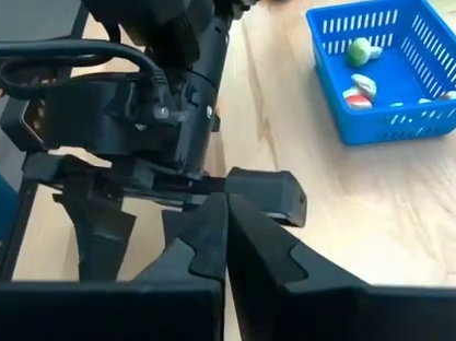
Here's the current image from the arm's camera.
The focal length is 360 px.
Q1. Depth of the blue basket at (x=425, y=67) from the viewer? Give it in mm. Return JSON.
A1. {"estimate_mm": 337}

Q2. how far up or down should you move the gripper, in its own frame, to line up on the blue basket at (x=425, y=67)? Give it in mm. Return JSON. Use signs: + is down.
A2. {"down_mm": -9}

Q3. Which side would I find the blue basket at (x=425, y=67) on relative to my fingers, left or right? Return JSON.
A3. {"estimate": "right"}

